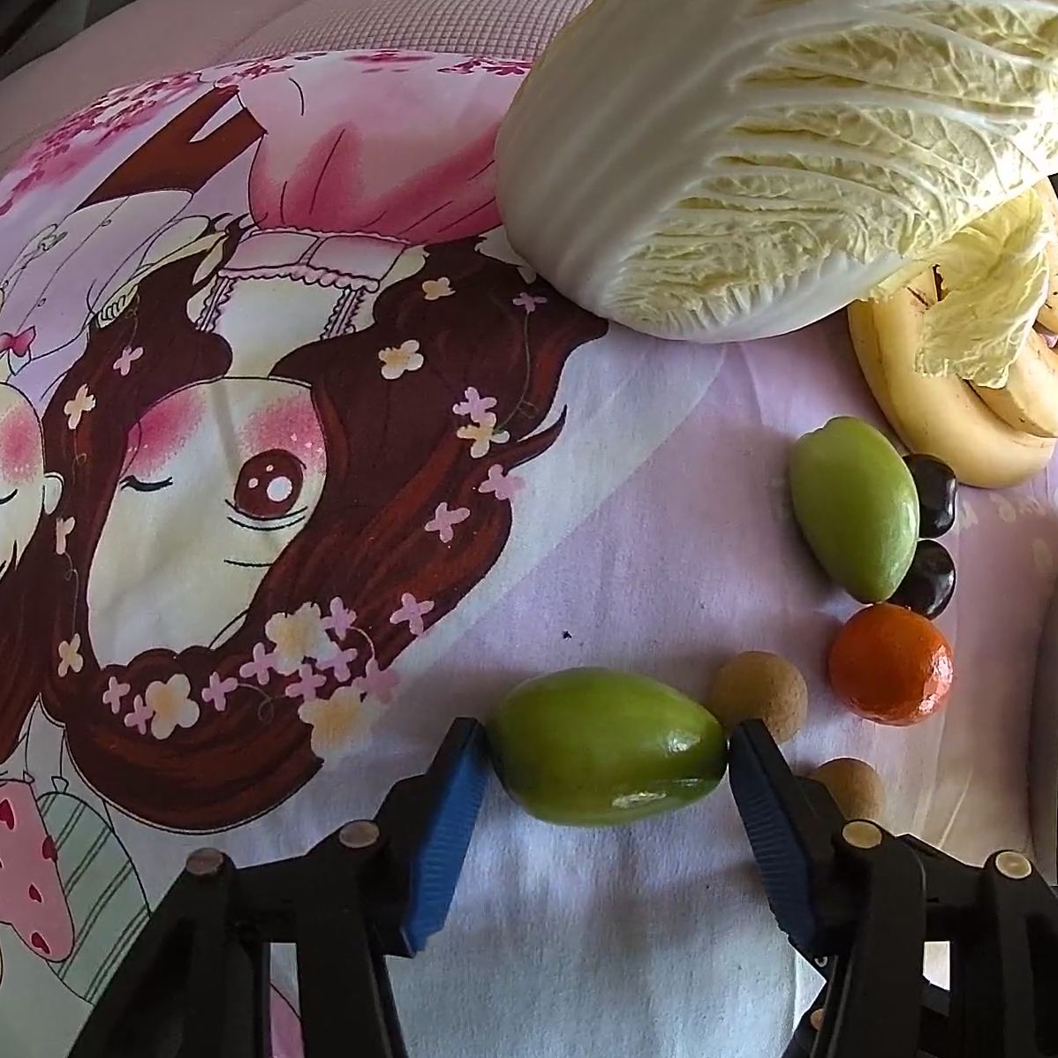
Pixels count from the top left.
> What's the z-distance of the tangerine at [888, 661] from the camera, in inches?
5.1
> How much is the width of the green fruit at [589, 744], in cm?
3.4
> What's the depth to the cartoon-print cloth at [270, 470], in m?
0.120
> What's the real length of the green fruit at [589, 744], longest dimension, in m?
0.048
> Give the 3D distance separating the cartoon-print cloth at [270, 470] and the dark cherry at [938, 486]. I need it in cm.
20.7
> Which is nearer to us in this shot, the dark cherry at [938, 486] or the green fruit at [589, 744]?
green fruit
